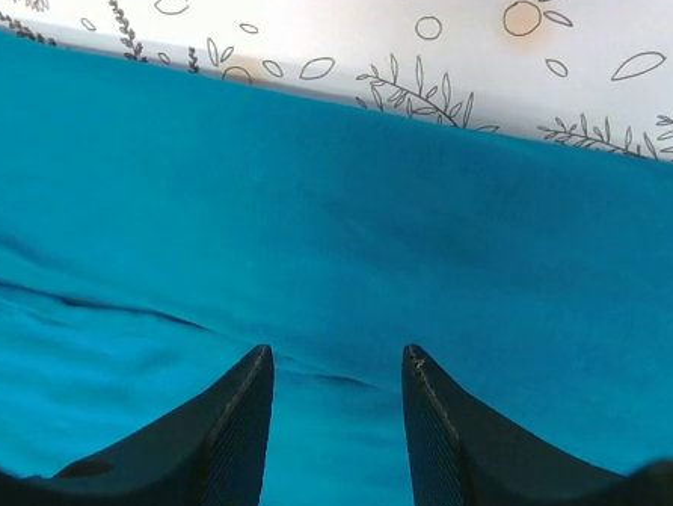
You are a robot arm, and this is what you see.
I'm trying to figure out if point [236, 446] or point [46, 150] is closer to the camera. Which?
Point [236, 446].
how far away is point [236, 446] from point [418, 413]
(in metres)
0.035 m.
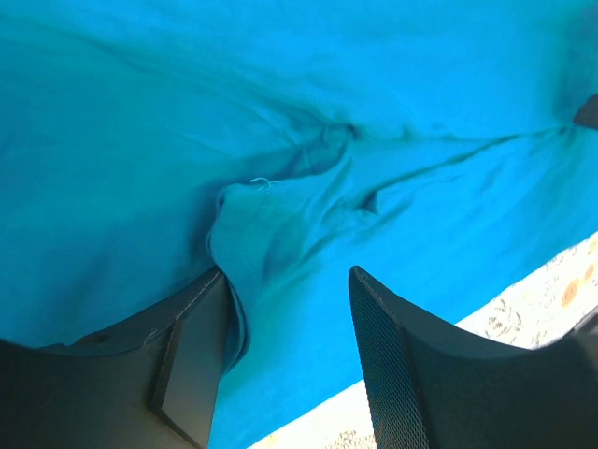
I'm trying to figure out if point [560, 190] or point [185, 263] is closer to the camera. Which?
Point [185, 263].
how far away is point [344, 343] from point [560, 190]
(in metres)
0.230 m.
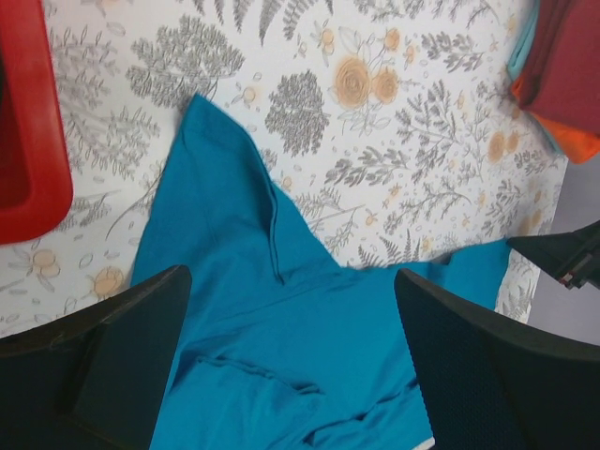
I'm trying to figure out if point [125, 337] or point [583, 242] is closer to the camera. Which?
Point [125, 337].
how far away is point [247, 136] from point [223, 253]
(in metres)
0.083 m.
